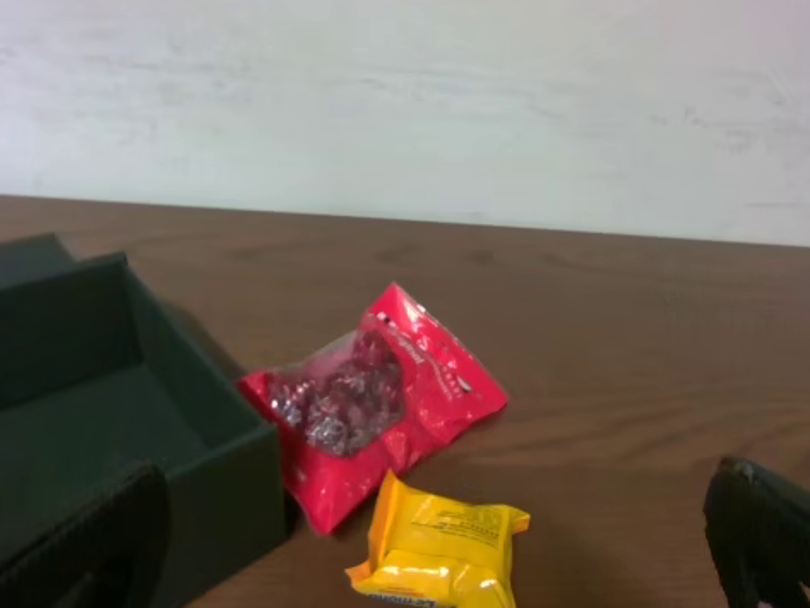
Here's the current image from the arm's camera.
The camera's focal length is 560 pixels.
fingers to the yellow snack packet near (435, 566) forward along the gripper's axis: 0.099 m
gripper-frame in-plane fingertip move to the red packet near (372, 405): left: 0.035 m and down: 0.111 m
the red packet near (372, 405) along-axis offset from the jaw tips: 0.184 m
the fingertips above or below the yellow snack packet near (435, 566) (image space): above
